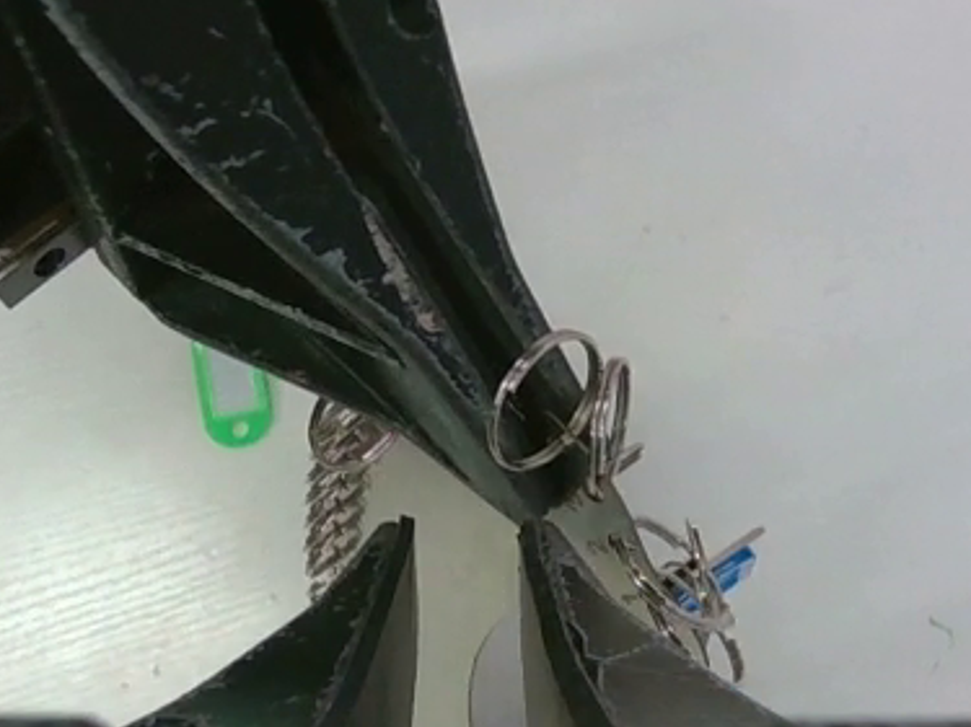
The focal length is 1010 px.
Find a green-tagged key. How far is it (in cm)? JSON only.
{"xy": [236, 397], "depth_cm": 33.2}
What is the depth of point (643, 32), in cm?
39.7
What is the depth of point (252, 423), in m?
0.329
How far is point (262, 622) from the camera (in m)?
0.309
